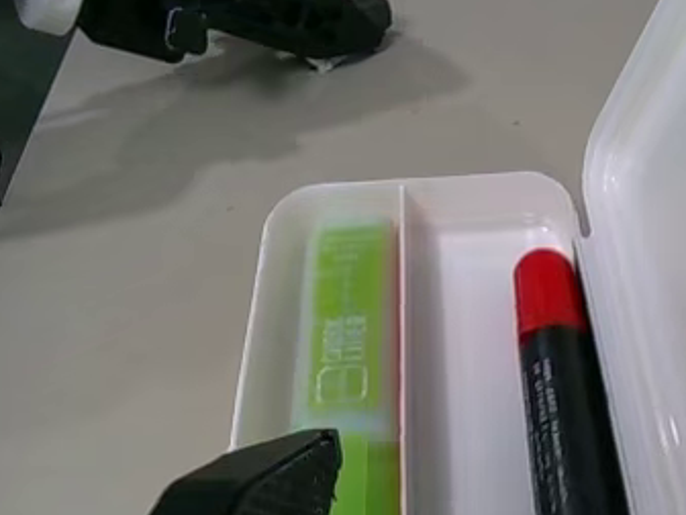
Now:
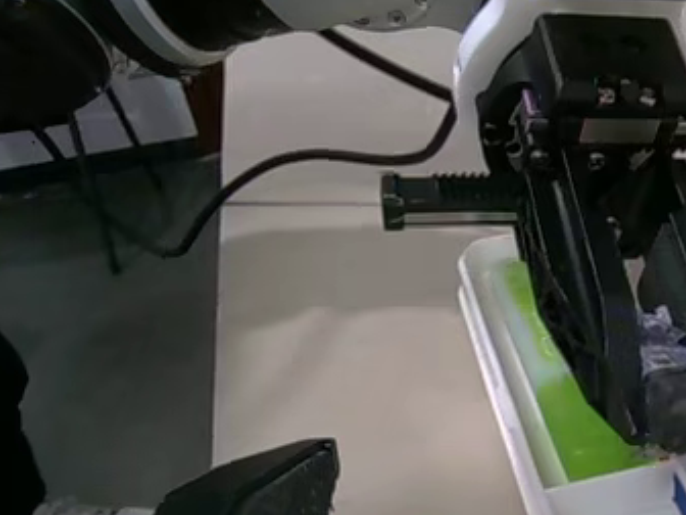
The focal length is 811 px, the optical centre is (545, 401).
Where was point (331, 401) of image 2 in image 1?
[63, 401]
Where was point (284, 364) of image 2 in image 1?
[29, 332]
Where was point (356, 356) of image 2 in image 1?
[119, 333]
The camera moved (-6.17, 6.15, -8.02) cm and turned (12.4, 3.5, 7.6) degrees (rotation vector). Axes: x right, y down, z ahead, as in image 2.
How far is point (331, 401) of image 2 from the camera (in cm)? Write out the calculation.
Match in image 1: (63, 401)
Lens distortion: small
With the camera's turn undone = (63, 401) rotated by (-12.4, -3.5, -7.6) degrees = (-8, 656)
Shift in x = -8 - 331 = -339 px
Pixels from centre = -8 - 545 = -553 px
Depth = (focal length * move right - pixels from centre * move ahead) / shift = (811 * (-6.17) - (-553) * (-8.02)) / (-339) = (-5003.87 - 4435.06) / (-339) = -9438.93 / (-339) = 27.8 cm
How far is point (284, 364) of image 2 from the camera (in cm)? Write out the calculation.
Match in image 1: (29, 332)
Lens distortion: small
With the camera's turn undone = (29, 332) rotated by (-12.4, -3.5, -7.6) degrees = (-45, 585)
Shift in x = -45 - 284 = -329 px
Pixels from centre = -45 - 545 = -590 px
Depth = (focal length * move right - pixels from centre * move ahead) / shift = (811 * (-6.17) - (-590) * (-8.02)) / (-329) = (-5003.87 - 4731.8) / (-329) = -9735.67 / (-329) = 29.6 cm
